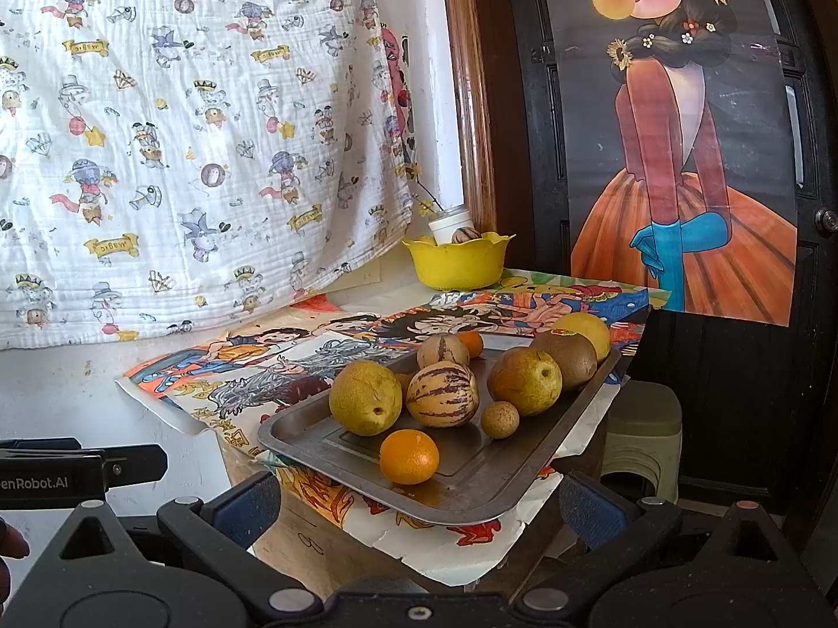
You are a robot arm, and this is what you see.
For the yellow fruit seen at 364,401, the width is 5 cm.
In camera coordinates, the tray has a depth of 25 cm.
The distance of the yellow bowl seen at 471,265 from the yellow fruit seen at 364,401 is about 53 cm.
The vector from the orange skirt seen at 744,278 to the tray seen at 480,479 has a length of 96 cm.
